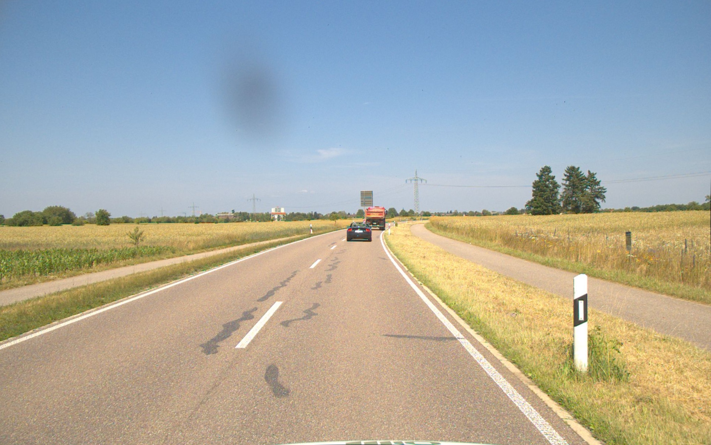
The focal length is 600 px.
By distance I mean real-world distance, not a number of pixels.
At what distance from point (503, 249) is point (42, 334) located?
2778 centimetres

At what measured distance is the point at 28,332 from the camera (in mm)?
8241

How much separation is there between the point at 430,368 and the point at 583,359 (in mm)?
1506

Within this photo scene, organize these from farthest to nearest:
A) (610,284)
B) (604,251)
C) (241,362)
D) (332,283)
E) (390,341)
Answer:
(604,251), (610,284), (332,283), (390,341), (241,362)

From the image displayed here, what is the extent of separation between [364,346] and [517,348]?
71.8 inches

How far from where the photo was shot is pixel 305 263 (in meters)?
20.7

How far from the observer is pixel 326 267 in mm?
19112

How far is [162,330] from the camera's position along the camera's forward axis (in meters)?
8.21

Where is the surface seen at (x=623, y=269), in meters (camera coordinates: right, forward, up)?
(8.30, 18.91, -1.51)

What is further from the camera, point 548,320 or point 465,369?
point 548,320

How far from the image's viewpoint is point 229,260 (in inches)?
873

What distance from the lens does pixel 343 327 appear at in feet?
28.0

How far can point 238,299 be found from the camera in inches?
450

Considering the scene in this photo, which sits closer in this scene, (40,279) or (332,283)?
(332,283)

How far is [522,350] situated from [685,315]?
633 cm

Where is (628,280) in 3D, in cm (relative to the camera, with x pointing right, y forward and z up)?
(762, 1704, -168)

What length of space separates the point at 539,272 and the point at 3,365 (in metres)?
17.8

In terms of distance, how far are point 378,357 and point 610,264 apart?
17.1 meters

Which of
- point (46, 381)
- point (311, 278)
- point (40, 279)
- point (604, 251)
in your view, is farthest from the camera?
point (604, 251)

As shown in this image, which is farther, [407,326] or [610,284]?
[610,284]

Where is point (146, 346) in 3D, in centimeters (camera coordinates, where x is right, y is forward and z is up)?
(-260, 721, -146)

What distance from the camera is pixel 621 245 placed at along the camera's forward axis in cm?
2294

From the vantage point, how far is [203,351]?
701cm
